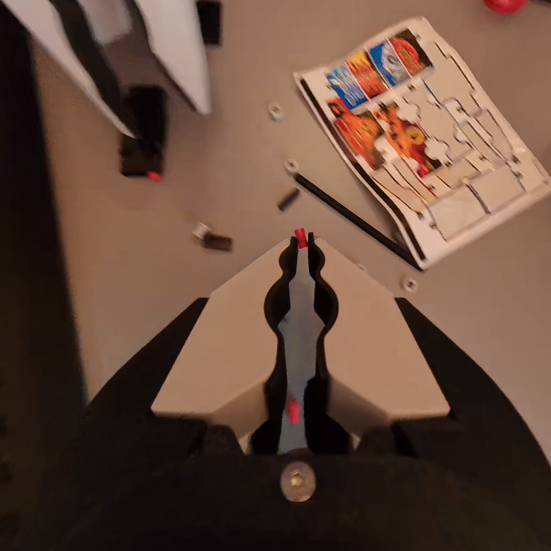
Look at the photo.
which one is more distant the surface at [193, 345] or the surface at [95, 231]
Tell me briefly. Looks like the surface at [95, 231].
Please tell me the depth of the surface at [34, 545] as seen from the camera. Answer in a sentence. It's about 5.0 centimetres away.
If you stretched a string from the surface at [193, 345] straight to the surface at [357, 538], how long would it be? Tell me briefly. Around 5.3 centimetres.
